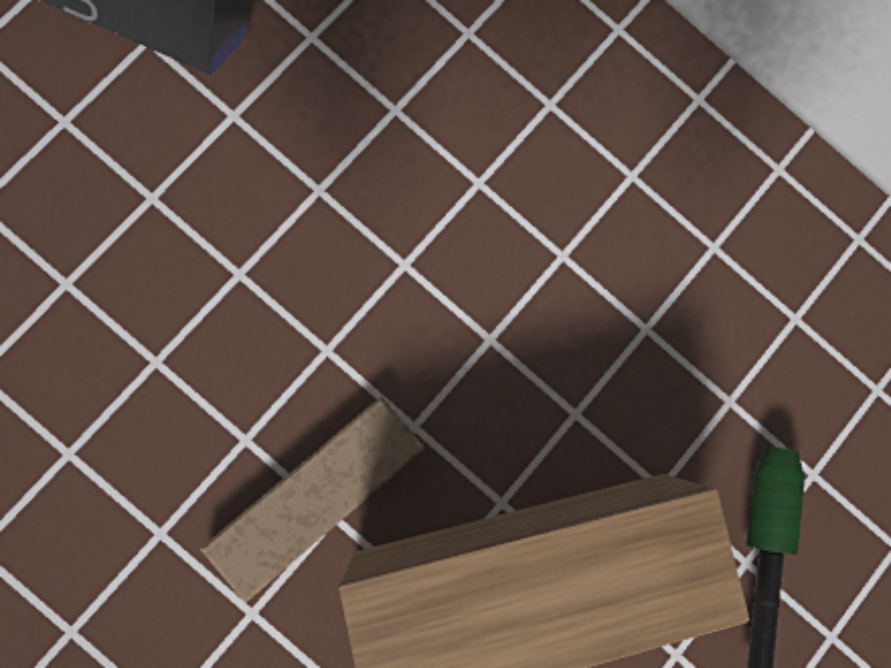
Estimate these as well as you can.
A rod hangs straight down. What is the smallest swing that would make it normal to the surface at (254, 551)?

0 deg

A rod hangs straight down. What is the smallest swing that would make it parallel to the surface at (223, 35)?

0 deg

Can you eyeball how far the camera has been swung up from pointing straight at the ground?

5 deg

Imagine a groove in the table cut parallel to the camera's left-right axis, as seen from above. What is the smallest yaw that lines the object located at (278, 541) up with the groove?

40 deg

